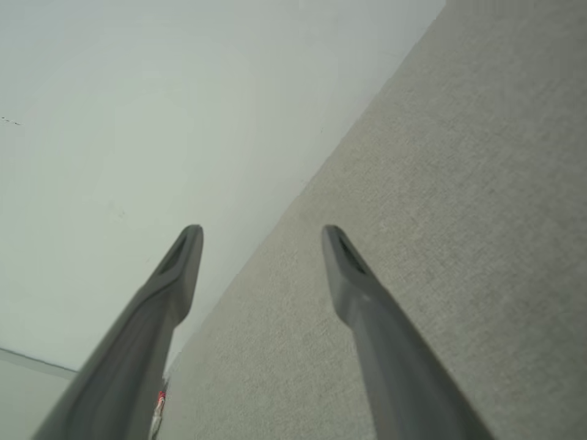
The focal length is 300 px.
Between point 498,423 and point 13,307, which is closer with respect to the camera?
point 498,423

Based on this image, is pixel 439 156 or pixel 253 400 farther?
pixel 253 400

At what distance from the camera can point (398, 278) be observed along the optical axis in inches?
8.38

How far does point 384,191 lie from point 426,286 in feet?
0.32

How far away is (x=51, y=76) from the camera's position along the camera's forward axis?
0.47 metres

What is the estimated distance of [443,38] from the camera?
0.30 metres

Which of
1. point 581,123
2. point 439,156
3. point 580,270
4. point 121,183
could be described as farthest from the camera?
point 121,183

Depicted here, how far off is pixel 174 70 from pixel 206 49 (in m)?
0.07

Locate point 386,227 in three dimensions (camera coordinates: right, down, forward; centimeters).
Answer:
(7.2, 0.6, 24.4)

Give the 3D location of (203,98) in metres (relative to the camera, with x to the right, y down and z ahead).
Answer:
(-0.164, -0.223, 0.525)

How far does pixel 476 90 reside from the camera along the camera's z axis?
23.1 cm

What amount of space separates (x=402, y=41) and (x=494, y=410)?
0.56 meters

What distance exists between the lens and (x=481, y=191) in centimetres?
19.0

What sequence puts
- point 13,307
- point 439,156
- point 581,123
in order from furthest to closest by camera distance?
point 13,307 > point 439,156 > point 581,123

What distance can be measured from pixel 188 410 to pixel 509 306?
17.12 inches

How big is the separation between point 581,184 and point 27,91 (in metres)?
0.73

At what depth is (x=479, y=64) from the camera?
0.24 meters

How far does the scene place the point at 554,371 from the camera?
0.13m

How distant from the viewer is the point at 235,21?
18.66 inches

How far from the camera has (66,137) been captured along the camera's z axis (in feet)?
1.72

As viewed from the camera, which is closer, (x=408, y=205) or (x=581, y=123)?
(x=581, y=123)

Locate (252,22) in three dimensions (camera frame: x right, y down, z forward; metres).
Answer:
(-0.067, -0.326, 0.478)

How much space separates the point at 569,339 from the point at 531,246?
45 mm
